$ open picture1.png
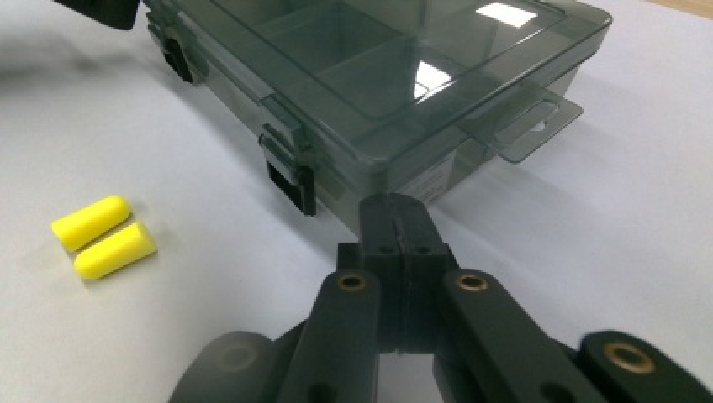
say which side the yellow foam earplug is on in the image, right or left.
Left.
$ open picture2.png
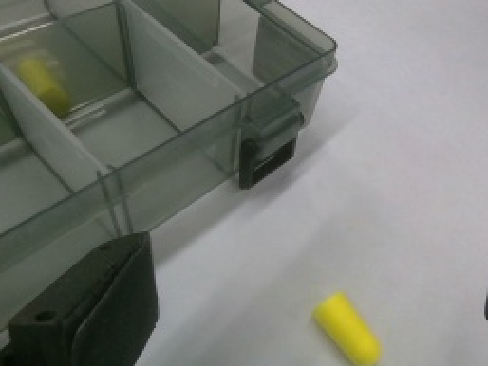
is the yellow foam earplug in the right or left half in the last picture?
Right.
